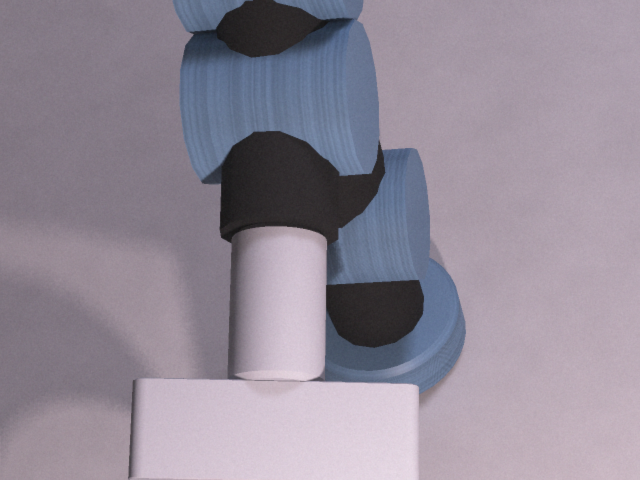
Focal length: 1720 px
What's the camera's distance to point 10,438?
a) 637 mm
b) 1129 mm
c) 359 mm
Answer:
b) 1129 mm
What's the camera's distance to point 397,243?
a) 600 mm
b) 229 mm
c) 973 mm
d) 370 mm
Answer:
c) 973 mm
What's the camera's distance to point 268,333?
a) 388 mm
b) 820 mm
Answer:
b) 820 mm
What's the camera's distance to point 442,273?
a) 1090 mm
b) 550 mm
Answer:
a) 1090 mm
